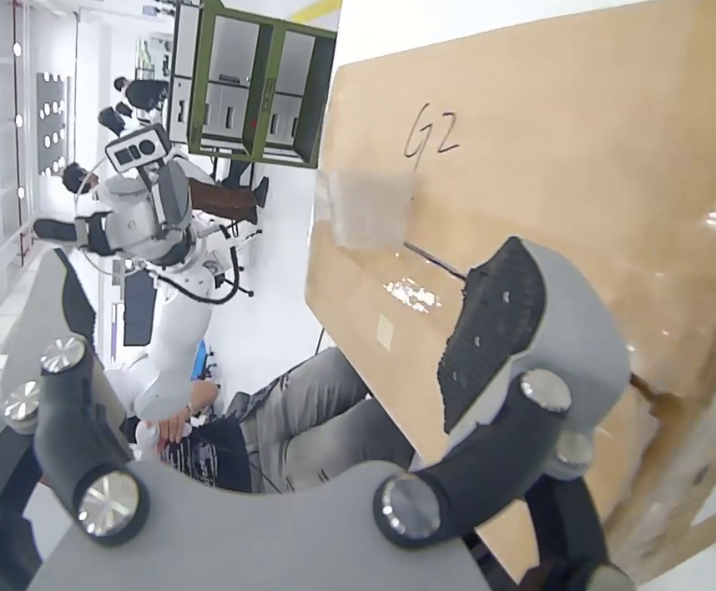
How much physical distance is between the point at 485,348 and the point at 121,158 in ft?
1.403

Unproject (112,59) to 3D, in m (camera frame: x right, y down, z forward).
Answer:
(-3.611, -3.459, 4.845)

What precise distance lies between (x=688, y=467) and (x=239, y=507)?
155 mm

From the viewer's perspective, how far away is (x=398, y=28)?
51.5 centimetres

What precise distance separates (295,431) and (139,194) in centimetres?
87.7

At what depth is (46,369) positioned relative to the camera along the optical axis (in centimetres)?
7.2

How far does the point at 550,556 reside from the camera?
81 millimetres

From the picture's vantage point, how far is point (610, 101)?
0.476ft

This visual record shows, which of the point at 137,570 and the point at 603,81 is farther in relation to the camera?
the point at 603,81

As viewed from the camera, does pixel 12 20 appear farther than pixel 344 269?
Yes

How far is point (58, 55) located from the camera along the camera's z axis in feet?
15.373

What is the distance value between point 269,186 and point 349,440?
8.035 ft

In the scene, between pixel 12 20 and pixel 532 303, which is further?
pixel 12 20

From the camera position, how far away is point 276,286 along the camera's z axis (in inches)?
109.84

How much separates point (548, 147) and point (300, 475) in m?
1.013

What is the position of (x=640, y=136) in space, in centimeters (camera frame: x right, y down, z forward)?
(9.5, -5.3, 13.9)

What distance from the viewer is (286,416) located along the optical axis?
44.12 inches

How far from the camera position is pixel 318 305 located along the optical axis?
0.397 m

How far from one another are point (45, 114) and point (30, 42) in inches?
43.81

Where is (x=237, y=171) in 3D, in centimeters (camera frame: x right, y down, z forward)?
(-106.6, -107.7, 329.1)

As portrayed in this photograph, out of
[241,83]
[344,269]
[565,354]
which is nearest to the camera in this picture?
[565,354]

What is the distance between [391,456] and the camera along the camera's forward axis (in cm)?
99.0

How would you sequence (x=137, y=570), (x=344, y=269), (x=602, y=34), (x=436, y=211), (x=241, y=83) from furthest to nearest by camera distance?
(x=241, y=83), (x=344, y=269), (x=436, y=211), (x=602, y=34), (x=137, y=570)
